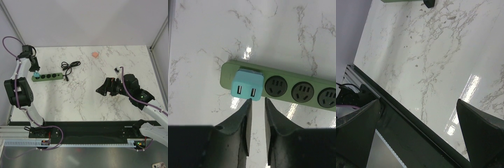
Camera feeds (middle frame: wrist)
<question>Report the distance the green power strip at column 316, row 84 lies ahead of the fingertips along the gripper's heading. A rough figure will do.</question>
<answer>2 inches</answer>
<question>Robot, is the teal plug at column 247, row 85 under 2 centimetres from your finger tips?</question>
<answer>no</answer>
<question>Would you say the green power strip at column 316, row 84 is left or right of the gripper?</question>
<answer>right</answer>
